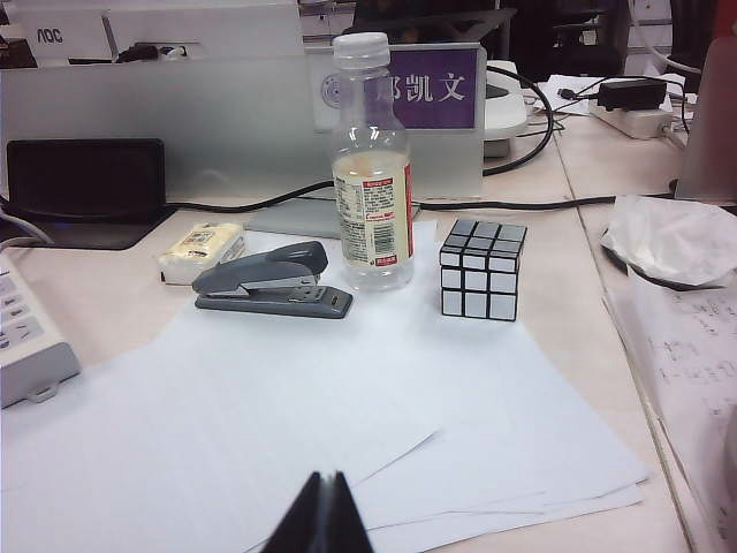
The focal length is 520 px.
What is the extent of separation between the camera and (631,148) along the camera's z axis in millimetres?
721

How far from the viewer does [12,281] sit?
0.45 meters

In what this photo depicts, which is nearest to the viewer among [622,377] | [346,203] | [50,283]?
[622,377]

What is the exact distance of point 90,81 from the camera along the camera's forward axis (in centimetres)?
62.8

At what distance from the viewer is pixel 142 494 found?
29.4 cm

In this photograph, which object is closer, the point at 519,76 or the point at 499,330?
the point at 499,330

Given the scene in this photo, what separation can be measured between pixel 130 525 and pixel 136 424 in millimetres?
77

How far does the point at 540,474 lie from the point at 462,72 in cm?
40.4

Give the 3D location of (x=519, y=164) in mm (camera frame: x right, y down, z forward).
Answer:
(191, -146, 692)

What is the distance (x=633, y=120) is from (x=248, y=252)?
572 mm

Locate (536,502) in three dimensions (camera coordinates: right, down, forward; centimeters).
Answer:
(8.3, 11.8, 27.2)

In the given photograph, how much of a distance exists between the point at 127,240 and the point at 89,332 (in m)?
0.17

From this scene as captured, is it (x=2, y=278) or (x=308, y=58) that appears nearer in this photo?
(x=2, y=278)

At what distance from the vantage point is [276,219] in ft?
1.95

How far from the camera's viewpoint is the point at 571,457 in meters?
0.29

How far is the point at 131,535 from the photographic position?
273mm

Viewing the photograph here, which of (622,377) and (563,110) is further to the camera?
(563,110)

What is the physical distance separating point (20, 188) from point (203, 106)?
0.27 m

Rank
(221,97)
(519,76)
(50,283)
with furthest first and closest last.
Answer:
(519,76) > (221,97) > (50,283)

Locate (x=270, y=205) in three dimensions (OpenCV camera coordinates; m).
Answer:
(-0.126, -0.083, 0.629)

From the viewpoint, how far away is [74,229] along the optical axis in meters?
0.62

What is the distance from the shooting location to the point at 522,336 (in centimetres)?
38.8

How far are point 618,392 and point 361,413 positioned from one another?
165mm
